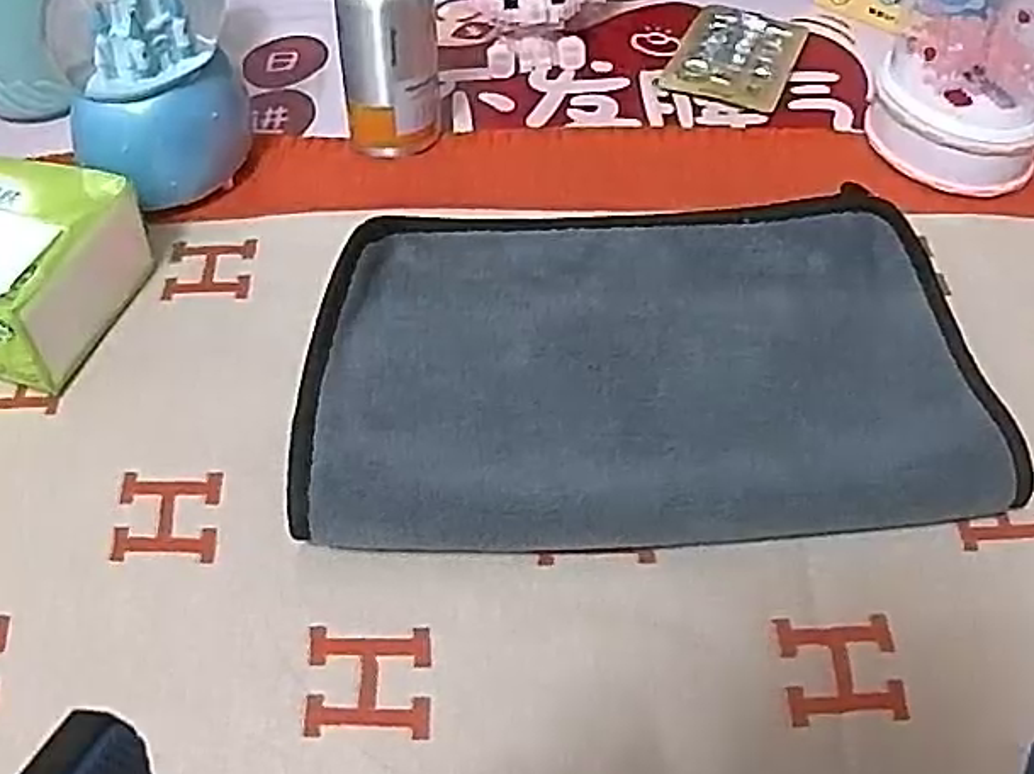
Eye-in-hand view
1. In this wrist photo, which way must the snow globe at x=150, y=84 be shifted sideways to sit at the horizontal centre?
right
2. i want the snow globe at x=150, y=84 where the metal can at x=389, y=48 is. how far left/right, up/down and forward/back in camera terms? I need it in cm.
right by 12.0, up by 2.1, forward by 2.9
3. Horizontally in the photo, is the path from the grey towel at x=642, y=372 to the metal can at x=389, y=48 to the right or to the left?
left
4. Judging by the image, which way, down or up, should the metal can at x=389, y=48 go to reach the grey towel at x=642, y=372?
down
